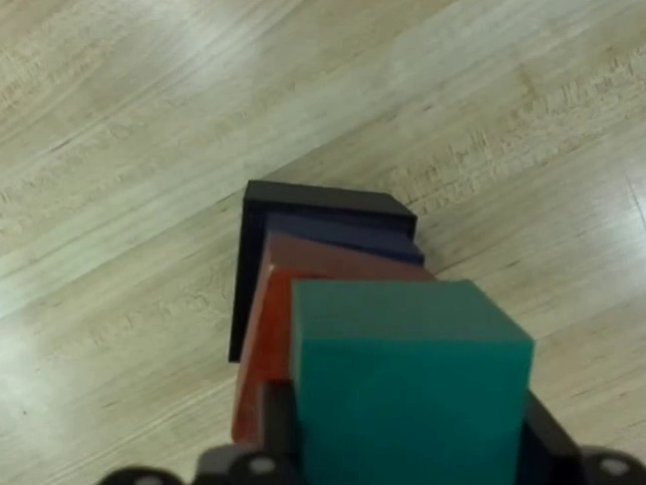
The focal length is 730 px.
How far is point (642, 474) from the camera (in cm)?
12.3
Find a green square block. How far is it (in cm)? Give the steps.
Location: (411, 355)
Endpoints: (298, 409), (523, 412)
Apparent span = √((523 − 298)² + (412 − 409)²) = 225 px
True span ≈ 4.4 cm
Depth = focal length × true span ÷ apparent span = 730 × 4.4 ÷ 225 = 14.3 cm
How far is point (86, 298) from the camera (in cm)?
35.8
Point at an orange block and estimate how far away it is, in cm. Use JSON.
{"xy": [296, 258], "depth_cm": 19.6}
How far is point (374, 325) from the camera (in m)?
0.148
